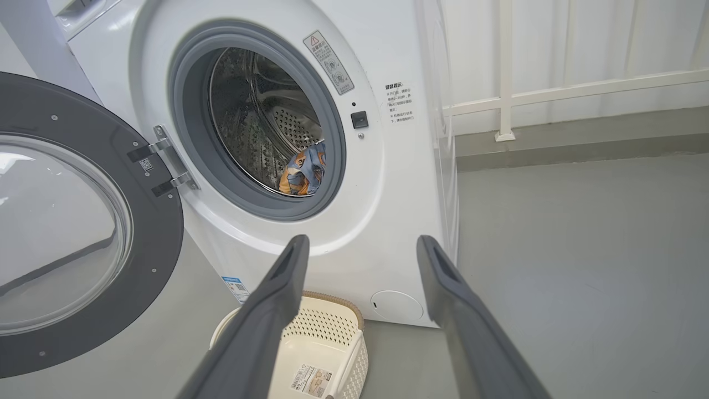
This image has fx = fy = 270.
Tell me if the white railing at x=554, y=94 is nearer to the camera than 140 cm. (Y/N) Y
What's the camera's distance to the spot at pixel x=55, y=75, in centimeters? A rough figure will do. 42 cm
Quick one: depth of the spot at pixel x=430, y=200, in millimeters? 377 mm
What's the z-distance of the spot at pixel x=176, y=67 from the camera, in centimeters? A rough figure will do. 41 cm
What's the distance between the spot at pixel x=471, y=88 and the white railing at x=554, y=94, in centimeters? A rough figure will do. 29 cm
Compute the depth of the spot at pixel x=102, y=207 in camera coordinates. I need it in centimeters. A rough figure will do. 42 cm
